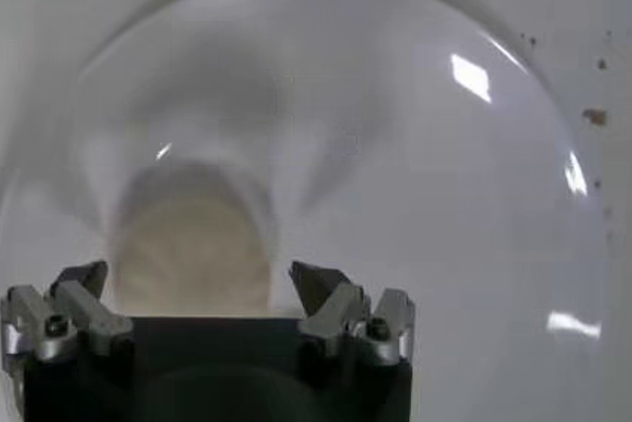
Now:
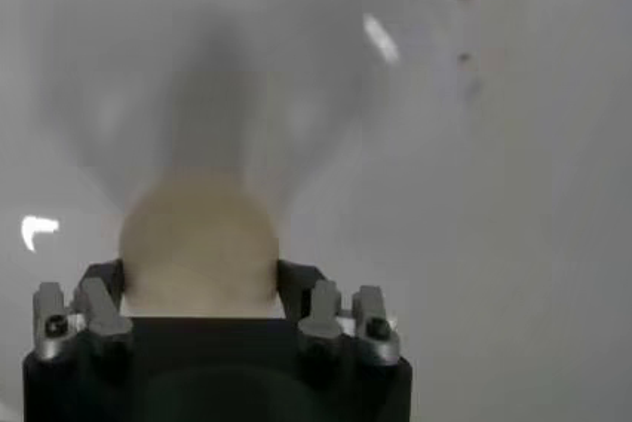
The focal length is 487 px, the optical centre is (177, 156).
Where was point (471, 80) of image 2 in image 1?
[608, 209]
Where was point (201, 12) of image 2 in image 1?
[334, 145]
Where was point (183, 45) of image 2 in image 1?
[315, 179]
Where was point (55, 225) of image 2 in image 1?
hidden
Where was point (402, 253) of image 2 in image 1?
[532, 387]
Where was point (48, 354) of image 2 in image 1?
on the gripper
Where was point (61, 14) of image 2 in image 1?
[191, 149]
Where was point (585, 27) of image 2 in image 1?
out of view
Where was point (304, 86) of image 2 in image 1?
[437, 219]
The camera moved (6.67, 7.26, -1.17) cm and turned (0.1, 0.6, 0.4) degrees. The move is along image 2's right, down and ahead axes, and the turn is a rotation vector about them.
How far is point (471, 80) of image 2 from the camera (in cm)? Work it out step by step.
Match in image 1: (608, 209)
Lens distortion: small
Corrected for the turn = (608, 209) rotated by (-0.1, -0.6, -0.4) degrees = (599, 206)
Disparity in x = 599 − 471 = 128 px
Pixels from centre = 599 − 177 = 422 px
Depth = (focal length × move right − pixels from centre × move ahead) / disparity = (487 × 6.67 − 422 × (-1.17)) / 128 = (3248.29 − (-493.74)) / 128 = 3742.03 / 128 = 29.2 cm
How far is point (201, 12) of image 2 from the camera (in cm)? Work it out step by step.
Match in image 1: (334, 145)
Lens distortion: small
Corrected for the turn = (334, 145) rotated by (-0.1, -0.6, -0.4) degrees = (328, 145)
Disparity in y = 145 − 12 = 133 px
Pixels from centre = 145 − 156 = -11 px
Depth = (focal length × move down − pixels from centre × move ahead) / disparity = (487 × 7.26 − (-11) × (-1.17)) / 133 = (3535.62 − 12.87) / 133 = 3522.75 / 133 = 26.5 cm
